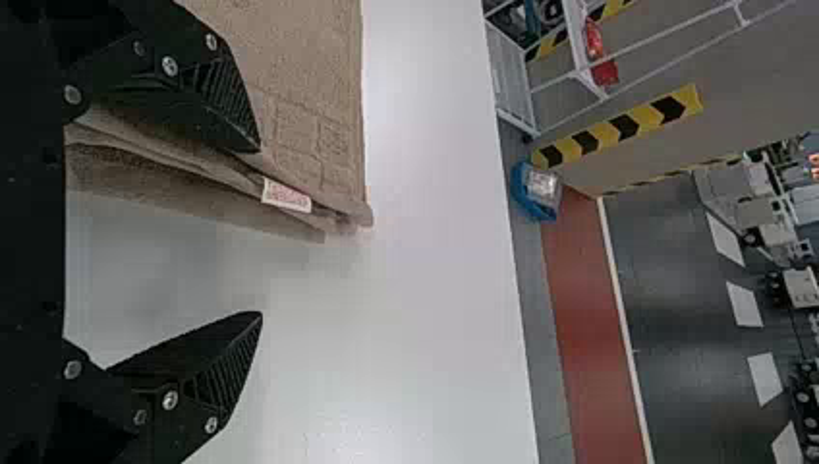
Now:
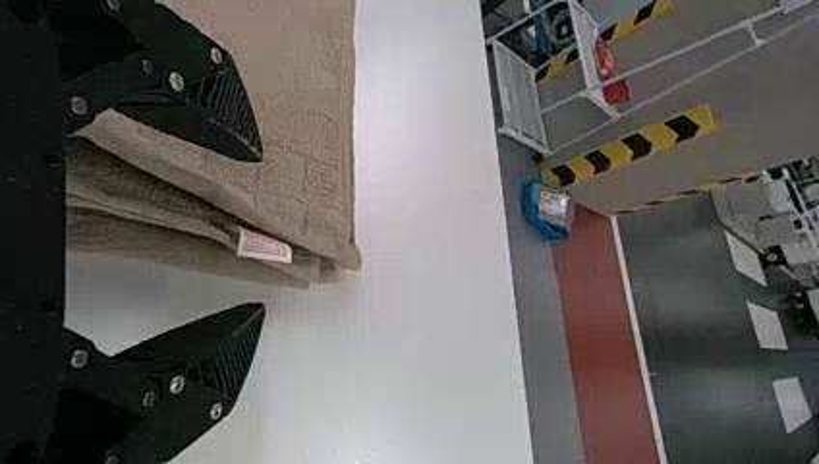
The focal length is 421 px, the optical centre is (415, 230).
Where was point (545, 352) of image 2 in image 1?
[533, 330]
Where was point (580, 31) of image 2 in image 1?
[569, 11]
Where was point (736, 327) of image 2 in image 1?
[716, 306]
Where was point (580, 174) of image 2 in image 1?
[568, 155]
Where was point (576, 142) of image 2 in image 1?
[564, 122]
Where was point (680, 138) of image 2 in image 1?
[667, 119]
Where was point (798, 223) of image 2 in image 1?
[776, 205]
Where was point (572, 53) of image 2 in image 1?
[561, 33]
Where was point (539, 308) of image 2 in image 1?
[528, 287]
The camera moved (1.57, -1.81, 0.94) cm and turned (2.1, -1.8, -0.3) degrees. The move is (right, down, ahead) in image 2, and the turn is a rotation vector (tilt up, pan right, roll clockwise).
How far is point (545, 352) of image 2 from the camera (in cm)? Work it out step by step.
Same point in image 1: (533, 330)
Lens distortion: small
With the camera's turn undone = (533, 330) rotated by (-2.1, 1.8, 0.3) degrees = (548, 348)
Parallax in y = 348 - 352 = -4 px, too small to triangulate
Depth: about 193.5 cm
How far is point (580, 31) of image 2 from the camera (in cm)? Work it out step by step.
Same point in image 1: (569, 11)
Lens distortion: small
With the camera's turn undone = (569, 11) rotated by (-2.1, 1.8, 0.3) degrees = (582, 29)
Parallax in x = 582 - 580 = 2 px, too small to triangulate
Depth: about 187.1 cm
